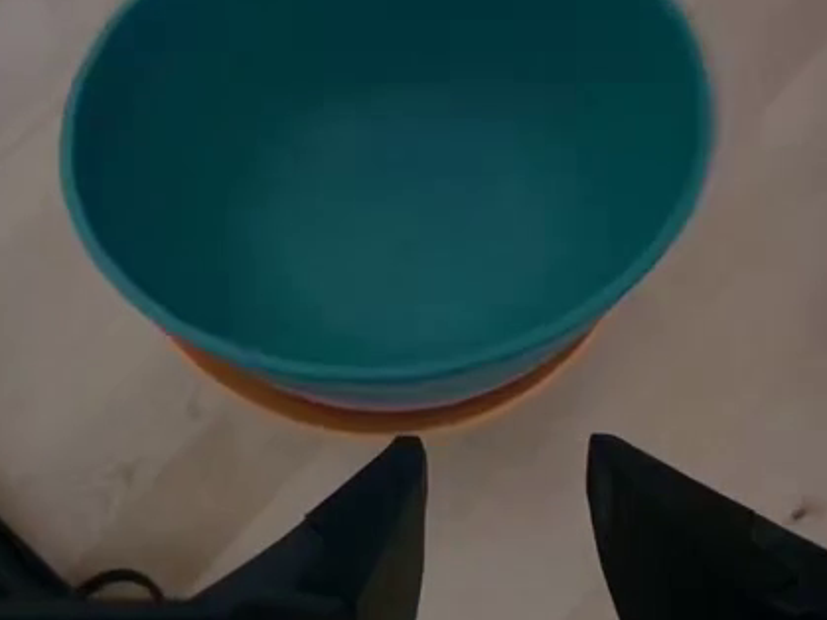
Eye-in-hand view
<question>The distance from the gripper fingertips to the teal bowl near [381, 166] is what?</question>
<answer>I estimate 127 mm.</answer>
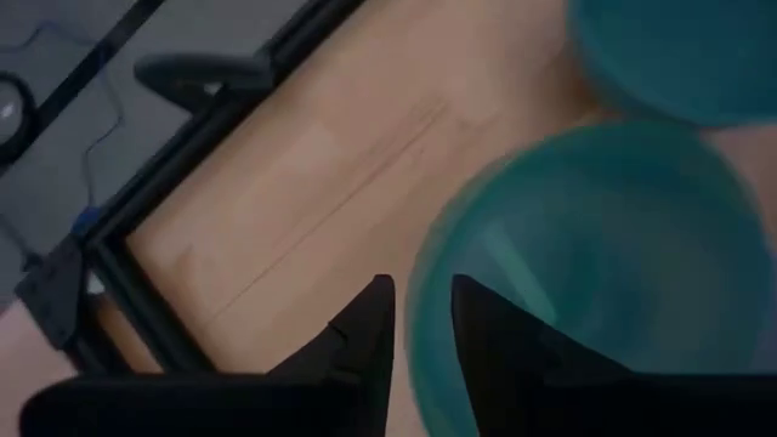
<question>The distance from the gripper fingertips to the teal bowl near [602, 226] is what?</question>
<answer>I estimate 152 mm.</answer>
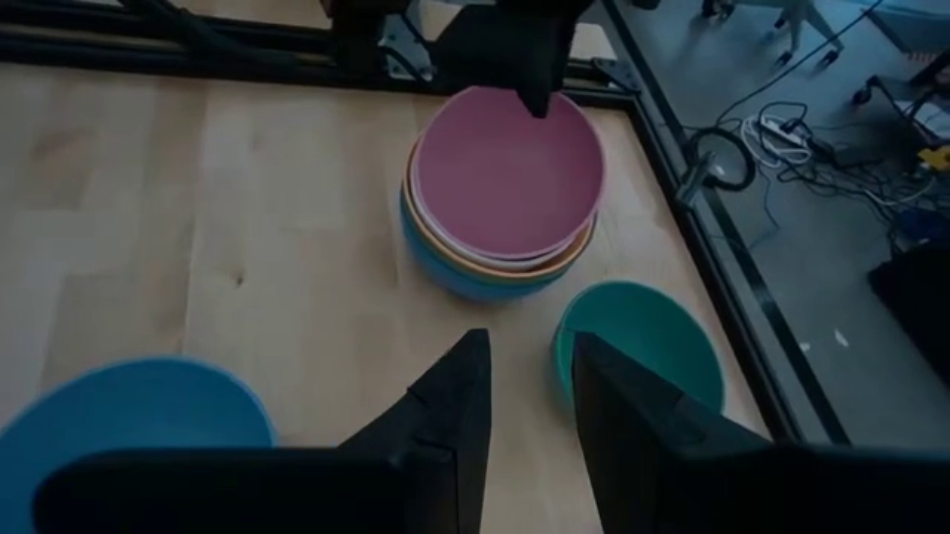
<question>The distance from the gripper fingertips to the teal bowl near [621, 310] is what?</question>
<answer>I estimate 358 mm.</answer>
